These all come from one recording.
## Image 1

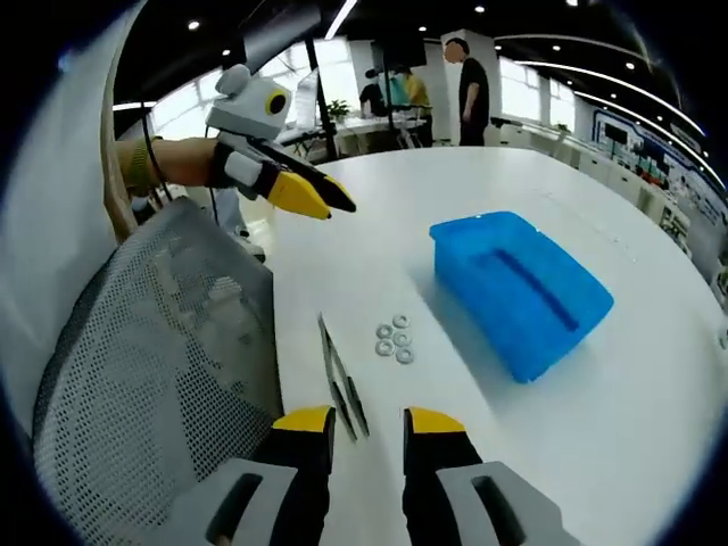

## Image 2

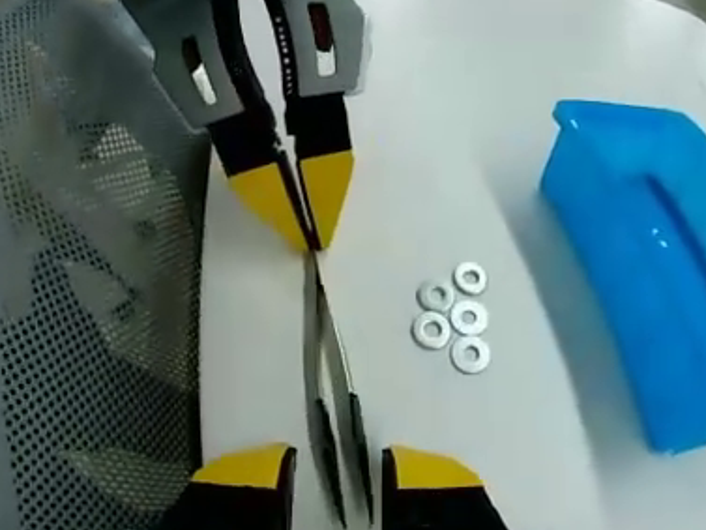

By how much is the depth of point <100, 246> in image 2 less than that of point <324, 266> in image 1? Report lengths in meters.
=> 0.130 meters.
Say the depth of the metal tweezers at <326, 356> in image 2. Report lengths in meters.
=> 0.149 meters.
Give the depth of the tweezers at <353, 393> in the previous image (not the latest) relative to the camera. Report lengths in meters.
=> 0.167 meters.
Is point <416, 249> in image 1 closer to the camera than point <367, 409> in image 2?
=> No.
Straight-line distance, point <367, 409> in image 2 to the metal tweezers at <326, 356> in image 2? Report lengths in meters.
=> 0.026 meters.
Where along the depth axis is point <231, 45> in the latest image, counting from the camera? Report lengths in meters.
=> 0.119 meters.
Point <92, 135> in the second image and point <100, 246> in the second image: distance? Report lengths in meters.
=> 0.057 meters.
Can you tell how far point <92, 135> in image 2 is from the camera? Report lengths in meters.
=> 0.157 meters.
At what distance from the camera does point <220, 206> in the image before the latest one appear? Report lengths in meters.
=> 0.869 meters.
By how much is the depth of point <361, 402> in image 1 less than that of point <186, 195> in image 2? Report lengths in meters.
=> 0.045 meters.
